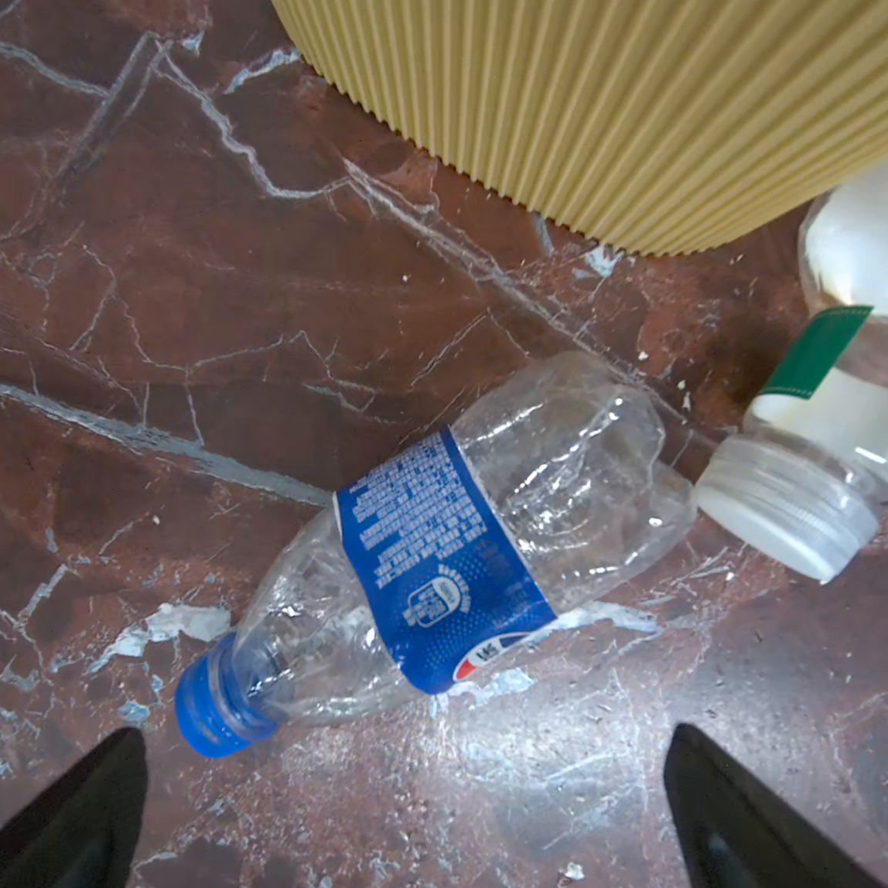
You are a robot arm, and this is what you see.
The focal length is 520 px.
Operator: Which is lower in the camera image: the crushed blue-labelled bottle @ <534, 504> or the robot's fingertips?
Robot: The robot's fingertips.
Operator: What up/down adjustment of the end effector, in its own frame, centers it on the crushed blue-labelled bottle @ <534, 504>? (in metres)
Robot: Up: 0.020 metres.
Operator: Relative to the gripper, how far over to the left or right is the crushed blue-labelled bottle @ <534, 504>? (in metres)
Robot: Right: 0.034 metres.
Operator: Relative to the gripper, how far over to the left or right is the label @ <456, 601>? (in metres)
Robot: Right: 0.014 metres.
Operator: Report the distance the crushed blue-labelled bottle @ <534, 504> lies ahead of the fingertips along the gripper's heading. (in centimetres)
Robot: 5.0 centimetres.
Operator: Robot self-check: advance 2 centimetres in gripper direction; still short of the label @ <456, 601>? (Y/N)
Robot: Y.
